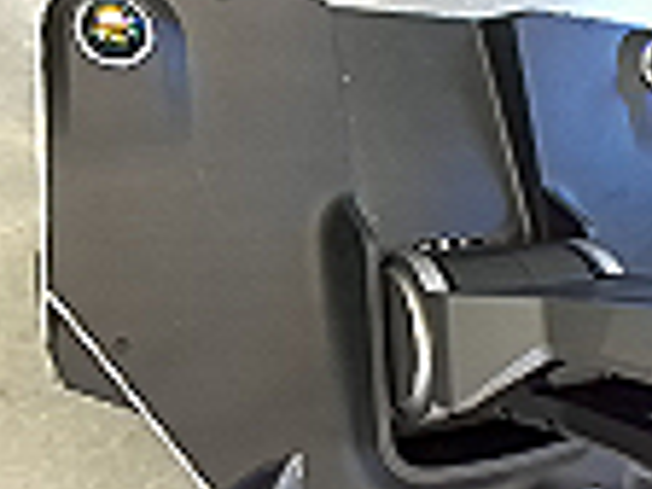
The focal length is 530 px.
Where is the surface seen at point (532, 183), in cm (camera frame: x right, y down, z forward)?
(20.1, -6.0, 49.9)

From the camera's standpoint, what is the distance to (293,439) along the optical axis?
0.40 meters

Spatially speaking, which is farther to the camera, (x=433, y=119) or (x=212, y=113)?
(x=433, y=119)

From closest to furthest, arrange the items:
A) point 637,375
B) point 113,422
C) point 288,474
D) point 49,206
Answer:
point 288,474, point 637,375, point 49,206, point 113,422

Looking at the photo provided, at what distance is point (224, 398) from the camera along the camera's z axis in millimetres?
398

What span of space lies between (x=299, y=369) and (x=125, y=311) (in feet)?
0.44

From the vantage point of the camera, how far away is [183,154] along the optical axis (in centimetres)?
41.9

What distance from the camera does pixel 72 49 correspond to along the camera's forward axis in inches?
15.95

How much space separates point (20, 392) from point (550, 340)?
0.64 m

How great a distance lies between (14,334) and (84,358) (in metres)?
0.32

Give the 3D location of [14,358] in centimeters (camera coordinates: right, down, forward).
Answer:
(-37.1, 13.6, 66.8)

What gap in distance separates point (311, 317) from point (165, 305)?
0.11 metres

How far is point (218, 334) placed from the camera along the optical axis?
0.40 m

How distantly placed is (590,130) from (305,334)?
14.00 inches

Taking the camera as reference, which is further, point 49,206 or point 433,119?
point 433,119

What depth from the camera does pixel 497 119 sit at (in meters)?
0.53

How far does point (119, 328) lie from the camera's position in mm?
397

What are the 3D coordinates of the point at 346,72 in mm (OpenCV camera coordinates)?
(20, -164, 505)

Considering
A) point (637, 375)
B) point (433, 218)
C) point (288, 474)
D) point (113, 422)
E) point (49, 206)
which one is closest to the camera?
point (288, 474)

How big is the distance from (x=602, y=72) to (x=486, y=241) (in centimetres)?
22.8

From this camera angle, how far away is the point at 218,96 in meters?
0.43

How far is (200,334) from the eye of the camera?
1.320ft
